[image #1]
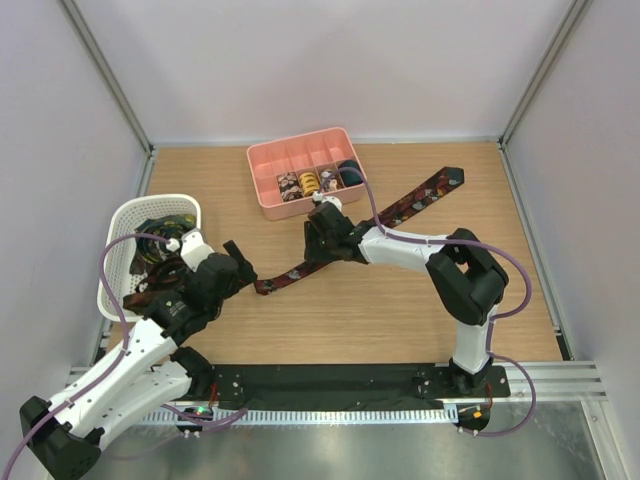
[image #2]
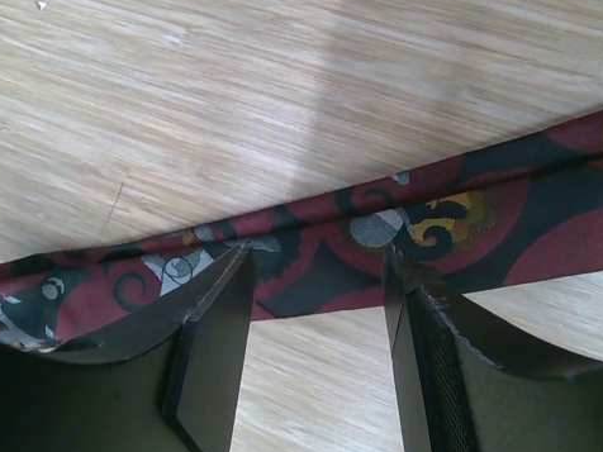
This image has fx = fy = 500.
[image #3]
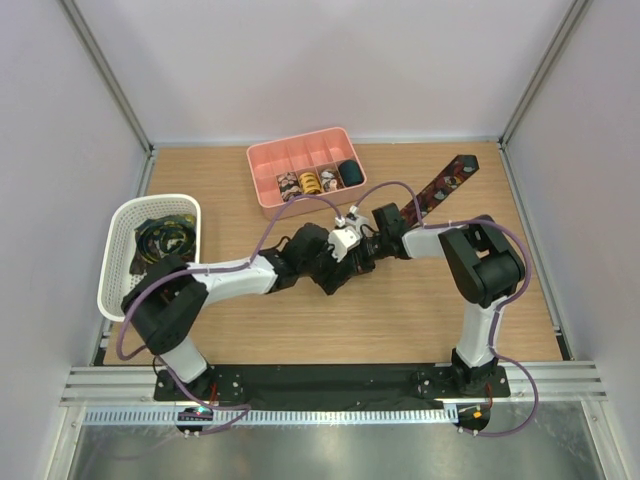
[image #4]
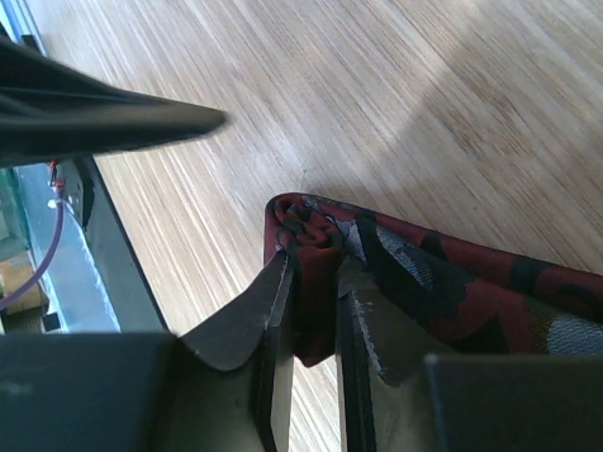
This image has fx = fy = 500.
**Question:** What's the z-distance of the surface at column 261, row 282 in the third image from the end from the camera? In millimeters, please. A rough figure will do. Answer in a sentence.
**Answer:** Measured from the camera, the surface at column 261, row 282 in the third image from the end is 183 millimeters away.

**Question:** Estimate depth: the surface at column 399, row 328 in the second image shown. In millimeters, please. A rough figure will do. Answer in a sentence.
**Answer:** The depth at the surface at column 399, row 328 in the second image shown is 130 millimeters.

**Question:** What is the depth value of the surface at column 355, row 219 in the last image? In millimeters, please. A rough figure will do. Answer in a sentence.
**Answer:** From the look of it, the surface at column 355, row 219 in the last image is 140 millimeters from the camera.

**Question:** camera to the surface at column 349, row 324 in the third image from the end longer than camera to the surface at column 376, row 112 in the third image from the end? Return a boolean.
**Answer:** True

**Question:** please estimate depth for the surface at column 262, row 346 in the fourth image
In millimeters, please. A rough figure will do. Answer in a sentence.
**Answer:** The surface at column 262, row 346 in the fourth image is at a depth of 79 millimeters.

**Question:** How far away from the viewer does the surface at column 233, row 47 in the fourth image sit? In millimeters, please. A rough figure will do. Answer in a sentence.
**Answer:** The range from the camera to the surface at column 233, row 47 in the fourth image is 184 millimeters.

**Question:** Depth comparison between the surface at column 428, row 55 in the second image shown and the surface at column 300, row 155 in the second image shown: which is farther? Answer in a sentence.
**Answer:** Out of the surface at column 428, row 55 in the second image shown and the surface at column 300, row 155 in the second image shown, the one further from the camera is the surface at column 300, row 155 in the second image shown.

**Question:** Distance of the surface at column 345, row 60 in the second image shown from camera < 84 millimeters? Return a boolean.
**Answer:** False

